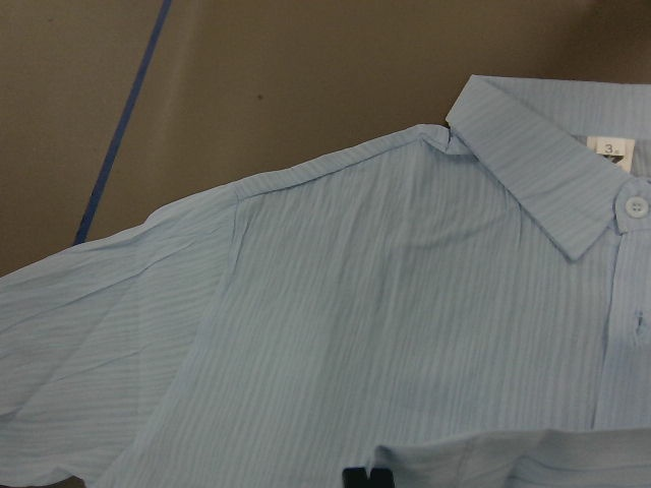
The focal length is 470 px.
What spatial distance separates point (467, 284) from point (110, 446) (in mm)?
250

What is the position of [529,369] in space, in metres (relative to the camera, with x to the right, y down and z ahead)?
(0.111, 0.070, 0.257)

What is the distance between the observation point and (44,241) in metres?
0.374

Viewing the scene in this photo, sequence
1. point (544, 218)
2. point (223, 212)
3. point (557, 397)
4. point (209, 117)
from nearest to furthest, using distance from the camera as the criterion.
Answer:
point (557, 397) < point (544, 218) < point (223, 212) < point (209, 117)

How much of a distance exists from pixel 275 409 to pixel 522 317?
6.11 inches

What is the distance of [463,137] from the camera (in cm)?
30.4

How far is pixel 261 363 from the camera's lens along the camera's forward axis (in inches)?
11.70

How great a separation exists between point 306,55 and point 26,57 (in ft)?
0.948

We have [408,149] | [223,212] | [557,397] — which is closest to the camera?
[557,397]

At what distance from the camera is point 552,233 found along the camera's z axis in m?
0.275

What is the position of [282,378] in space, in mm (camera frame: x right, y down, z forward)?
(-28, 84, 291)

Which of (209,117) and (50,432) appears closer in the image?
(50,432)

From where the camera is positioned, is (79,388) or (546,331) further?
(79,388)

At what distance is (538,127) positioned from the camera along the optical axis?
295 mm

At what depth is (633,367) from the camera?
0.803 ft

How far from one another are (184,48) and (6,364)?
0.286 meters

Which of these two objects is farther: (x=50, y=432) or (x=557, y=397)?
(x=50, y=432)

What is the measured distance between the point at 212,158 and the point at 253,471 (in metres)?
0.220

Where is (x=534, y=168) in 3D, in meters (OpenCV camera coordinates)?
(0.128, -0.046, 0.290)

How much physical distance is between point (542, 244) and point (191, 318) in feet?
0.750

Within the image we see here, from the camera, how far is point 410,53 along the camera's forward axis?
34.2 centimetres

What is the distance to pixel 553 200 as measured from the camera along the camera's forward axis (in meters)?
0.282

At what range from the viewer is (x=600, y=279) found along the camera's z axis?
0.863 ft
